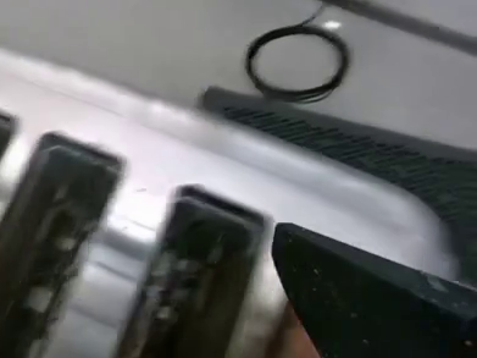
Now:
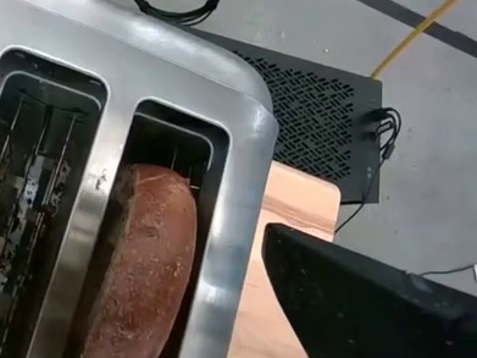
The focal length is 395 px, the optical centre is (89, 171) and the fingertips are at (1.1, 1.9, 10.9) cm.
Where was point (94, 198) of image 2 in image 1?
[266, 312]
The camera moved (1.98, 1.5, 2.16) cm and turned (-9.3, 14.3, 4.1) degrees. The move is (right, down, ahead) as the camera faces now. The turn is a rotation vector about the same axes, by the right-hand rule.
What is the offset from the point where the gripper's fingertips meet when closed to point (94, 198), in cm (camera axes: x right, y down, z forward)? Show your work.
Same point in image 1: (266, 312)
Lens distortion: small
With the camera's turn undone = (266, 312) rotated by (9.3, -14.3, -4.1) degrees = (159, 227)
Shift in x = 159 - 94 = 65 px
Pixels from centre = 159 - 89 = 70 px
Depth = (focal length * move right - pixels from centre * move ahead) / shift = (395 * 1.98 - 70 * 2.16) / 65 = (782.1 - 151.2) / 65 = 630.9 / 65 = 9.7 cm
Right of the camera = (x - centre x) * depth / focal length = (94 - 89) * 9.7 / 395 = 0.1 cm
Down from the camera = (y - centre y) * depth / focal length = (198 - 171) * 9.7 / 395 = 0.7 cm
From the fingertips = (right, down, depth) - fingertips = (0.1, 0.7, 9.7) - (1.1, 1.9, 10.9) = (-1.0, -1.2, -1.2) cm
Between the fingers? maybe
